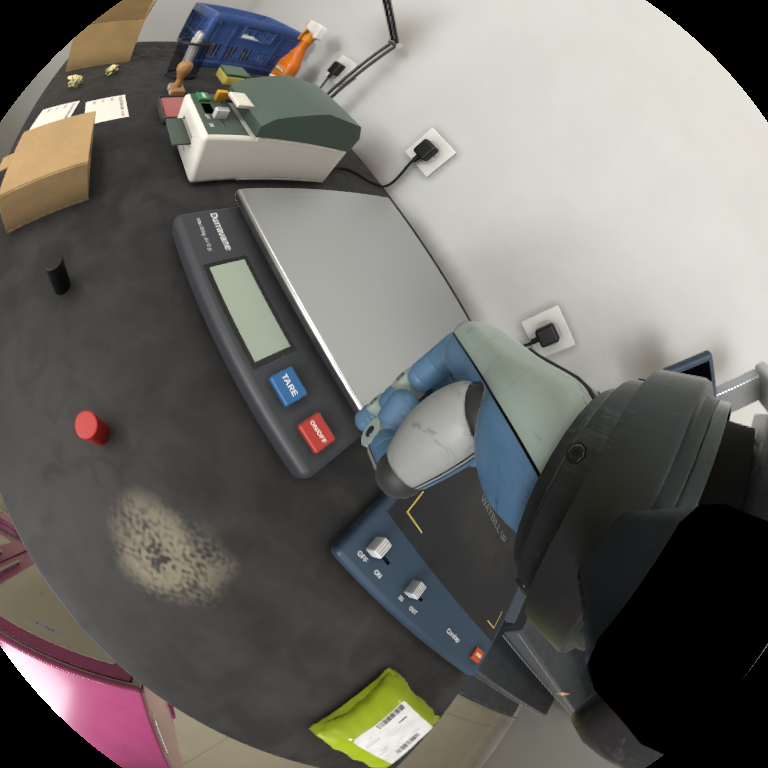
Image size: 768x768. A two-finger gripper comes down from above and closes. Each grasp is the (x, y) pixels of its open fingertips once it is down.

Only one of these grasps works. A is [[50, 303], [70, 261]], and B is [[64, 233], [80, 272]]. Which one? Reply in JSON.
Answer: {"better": "A", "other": "slips"}

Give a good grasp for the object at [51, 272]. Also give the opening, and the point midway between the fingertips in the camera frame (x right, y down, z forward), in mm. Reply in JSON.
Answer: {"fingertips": [[43, 294], [78, 269]], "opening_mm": 41, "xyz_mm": [-271, -86, 107]}

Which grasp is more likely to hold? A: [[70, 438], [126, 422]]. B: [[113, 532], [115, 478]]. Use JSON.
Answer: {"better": "A", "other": "misses"}

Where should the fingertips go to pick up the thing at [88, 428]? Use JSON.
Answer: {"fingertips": [[87, 456], [107, 406]]}

